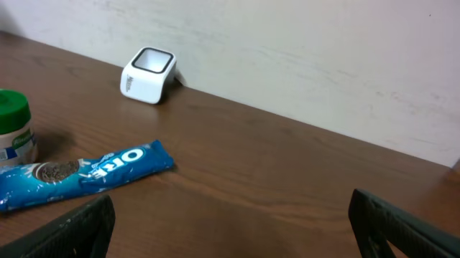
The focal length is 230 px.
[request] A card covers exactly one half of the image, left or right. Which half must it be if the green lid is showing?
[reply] right
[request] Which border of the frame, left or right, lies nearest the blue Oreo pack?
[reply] left
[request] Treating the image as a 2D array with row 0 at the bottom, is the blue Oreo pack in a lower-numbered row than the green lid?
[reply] yes
